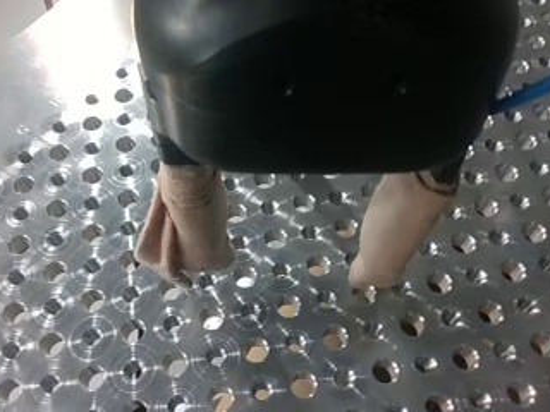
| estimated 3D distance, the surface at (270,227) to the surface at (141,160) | 6 cm. |
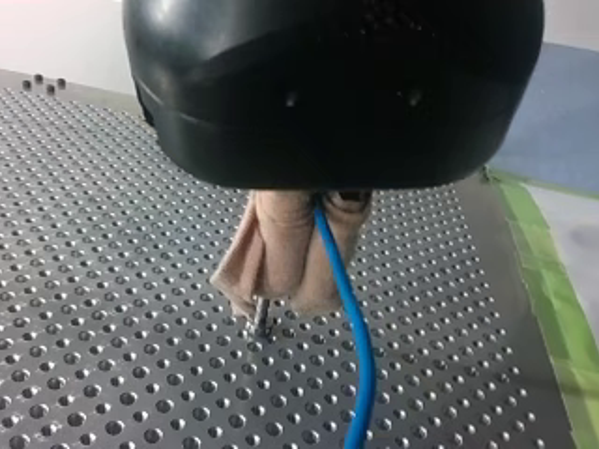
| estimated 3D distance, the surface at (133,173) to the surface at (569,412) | 40 cm. |
